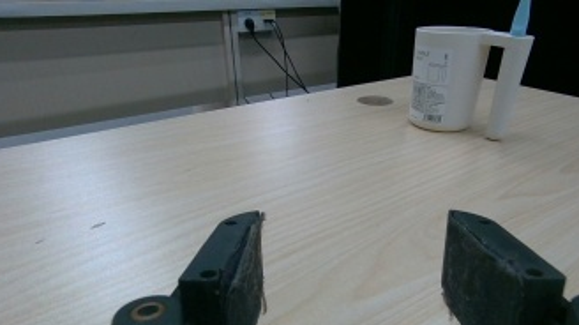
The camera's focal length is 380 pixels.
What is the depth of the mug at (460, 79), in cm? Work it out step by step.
True span ≈ 10.0 cm
Endpoints: (413, 73), (518, 87)
Apparent span = √((518 - 413)² + (87 - 73)²) = 106 px
Distance from the camera = focal length · true span / apparent span = 380 · 10.0 / 106 = 35.8 cm
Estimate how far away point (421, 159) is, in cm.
34.7
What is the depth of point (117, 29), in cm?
125.5
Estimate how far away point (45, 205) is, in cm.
26.9
